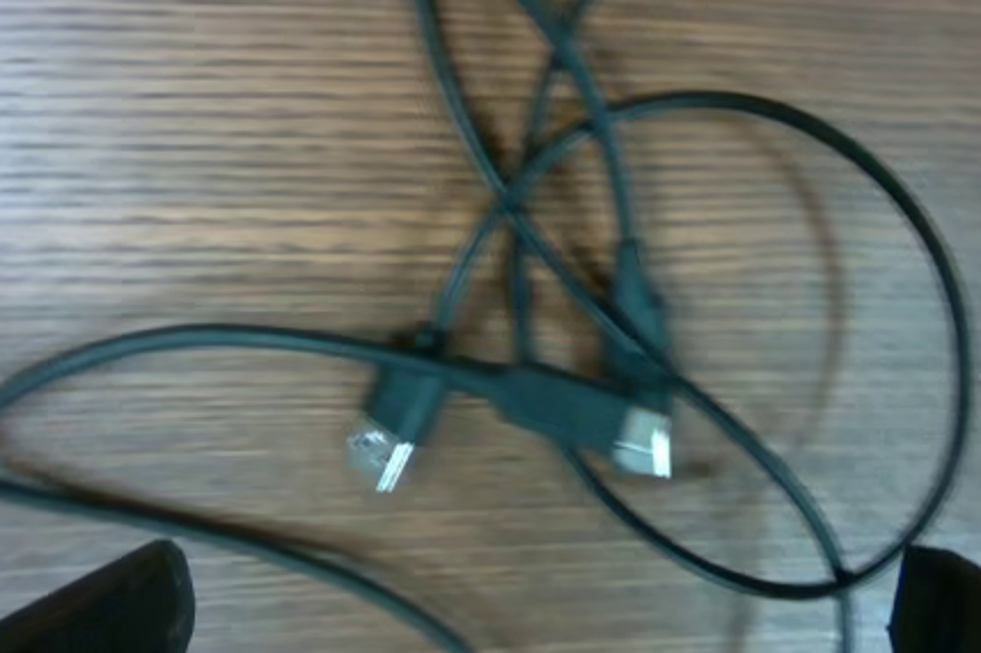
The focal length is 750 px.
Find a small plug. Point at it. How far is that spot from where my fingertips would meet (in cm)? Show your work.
Where the fingertips would meet: at (552, 582), depth ≈ 9.5 cm
Small plug: at (406, 395), depth ≈ 14.7 cm
Ahead = object depth − fingertip depth = 14.7 − 9.5 = 5.2 cm
Right of the fingertips ≈ -2.9 cm
Down from the fingertips ≈ -1.8 cm
Straight-line distance = √(ahead² + right² + down²) = √(5.2² + (-2.9)² + (-1.8)²) = 6.2 cm
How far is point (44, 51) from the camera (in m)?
0.133
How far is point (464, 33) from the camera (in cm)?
14.4
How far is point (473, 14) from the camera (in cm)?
14.3
